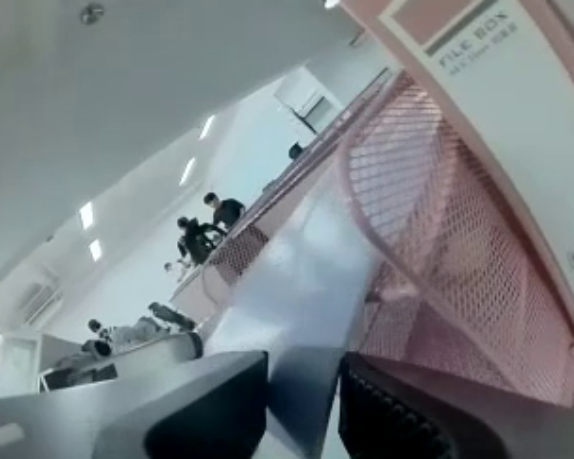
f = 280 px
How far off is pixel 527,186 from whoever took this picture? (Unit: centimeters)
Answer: That's 10.2 centimeters.
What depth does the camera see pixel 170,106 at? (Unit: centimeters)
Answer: Depth: 294.6 centimeters.
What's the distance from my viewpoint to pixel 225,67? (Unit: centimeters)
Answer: About 336.2 centimeters from the camera.
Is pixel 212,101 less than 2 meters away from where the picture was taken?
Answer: nope
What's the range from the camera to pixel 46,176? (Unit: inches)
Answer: Around 83.2 inches.
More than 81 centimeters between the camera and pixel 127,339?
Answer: nope
